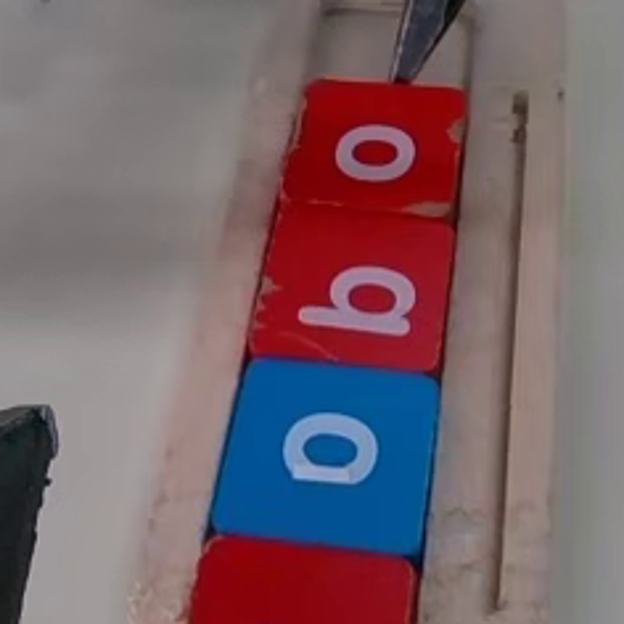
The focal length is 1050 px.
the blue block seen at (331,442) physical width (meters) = 0.031
